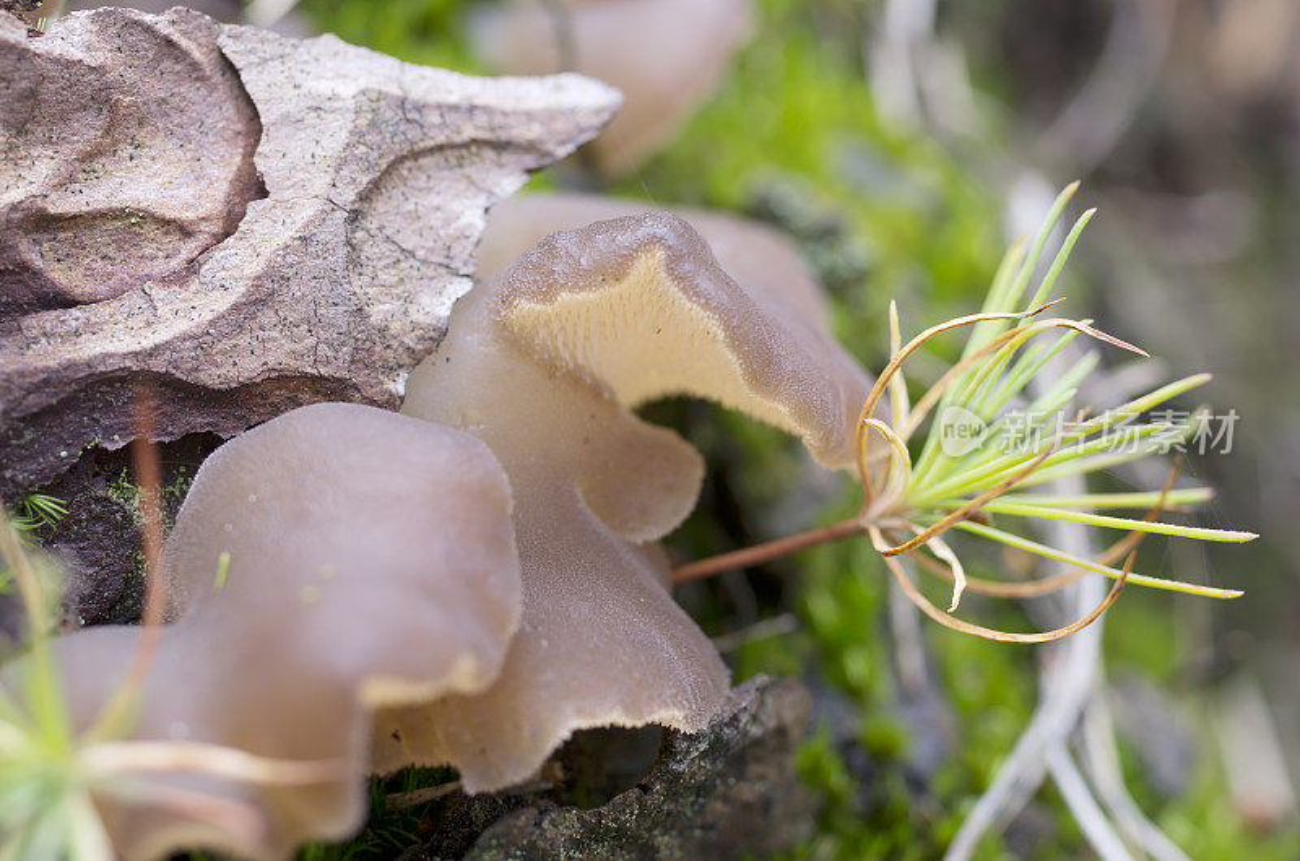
The small green sprout near (1005, 452) is approximately 2.7 centimeters in width.
The camera is separated from the small green sprout near (1005, 452) by 10.3 centimeters.
